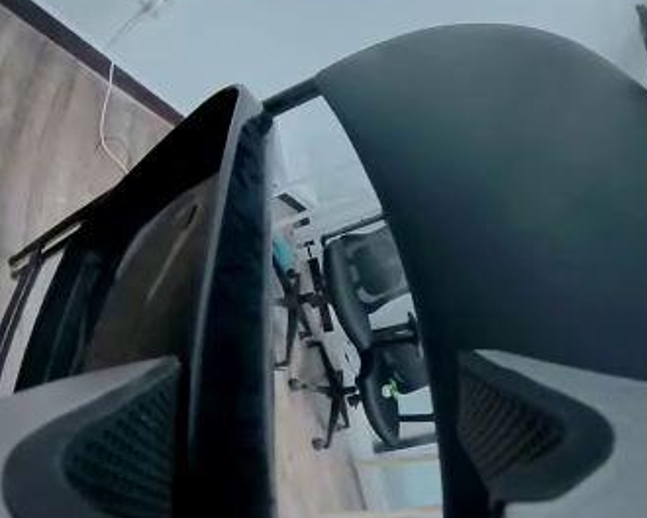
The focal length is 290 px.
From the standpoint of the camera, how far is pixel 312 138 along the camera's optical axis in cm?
155.4

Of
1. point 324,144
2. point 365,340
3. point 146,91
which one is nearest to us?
point 146,91

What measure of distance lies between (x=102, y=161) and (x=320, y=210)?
989mm

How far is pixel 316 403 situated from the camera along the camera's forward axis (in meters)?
1.826

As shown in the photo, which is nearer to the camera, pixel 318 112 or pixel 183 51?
pixel 183 51

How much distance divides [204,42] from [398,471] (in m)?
3.161

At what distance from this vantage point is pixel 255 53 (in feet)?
3.107

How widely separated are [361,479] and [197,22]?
9.649 feet

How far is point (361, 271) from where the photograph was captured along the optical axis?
5.765ft

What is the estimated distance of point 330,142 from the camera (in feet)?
5.327

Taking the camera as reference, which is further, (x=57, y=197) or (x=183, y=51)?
(x=183, y=51)

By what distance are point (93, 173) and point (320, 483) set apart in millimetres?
1892

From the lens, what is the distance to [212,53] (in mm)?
895

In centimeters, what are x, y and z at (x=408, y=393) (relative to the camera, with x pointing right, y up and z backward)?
(58.0, -93.6, -194.1)

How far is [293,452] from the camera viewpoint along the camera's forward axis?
142.4 cm

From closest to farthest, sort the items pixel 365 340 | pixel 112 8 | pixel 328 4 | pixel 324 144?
1. pixel 112 8
2. pixel 328 4
3. pixel 365 340
4. pixel 324 144

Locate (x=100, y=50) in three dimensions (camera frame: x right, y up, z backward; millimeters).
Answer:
(-778, 693, -717)

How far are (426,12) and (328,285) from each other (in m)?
1.221

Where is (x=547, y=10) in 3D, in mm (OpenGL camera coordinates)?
(1073, 1131, -887)

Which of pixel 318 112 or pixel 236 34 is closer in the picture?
pixel 236 34

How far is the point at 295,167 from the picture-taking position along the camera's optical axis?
4.348 feet

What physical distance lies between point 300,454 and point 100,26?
206.9 cm

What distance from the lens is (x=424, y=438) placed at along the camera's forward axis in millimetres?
2156
